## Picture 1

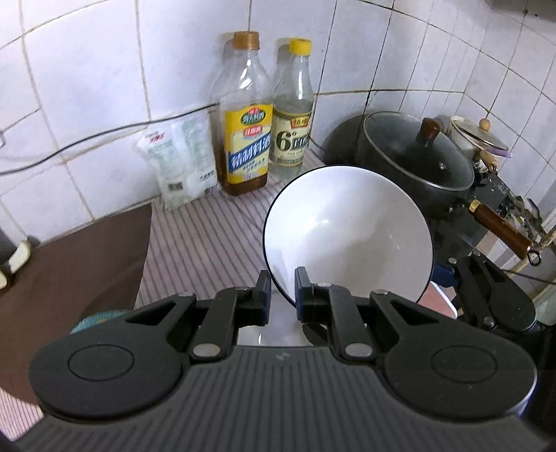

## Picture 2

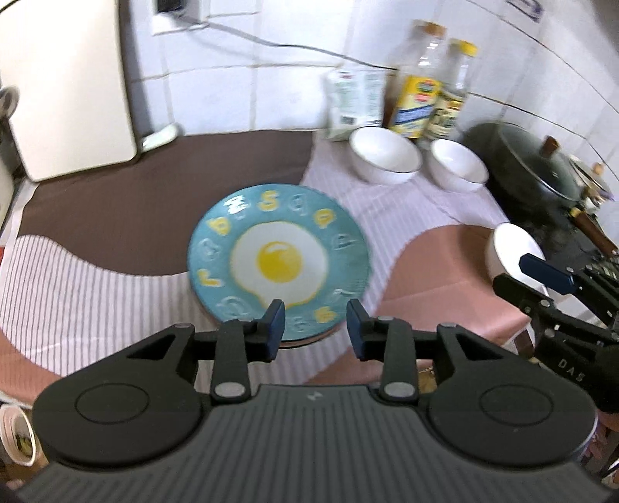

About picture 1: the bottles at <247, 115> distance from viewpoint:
33.3 cm
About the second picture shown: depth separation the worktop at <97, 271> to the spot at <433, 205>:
15.7 cm
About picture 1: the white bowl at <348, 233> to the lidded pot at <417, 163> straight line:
28.3 cm
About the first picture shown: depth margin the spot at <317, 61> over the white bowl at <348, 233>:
19.9 cm
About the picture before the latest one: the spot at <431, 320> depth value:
6.8 cm
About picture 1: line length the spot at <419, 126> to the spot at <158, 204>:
52.5 cm
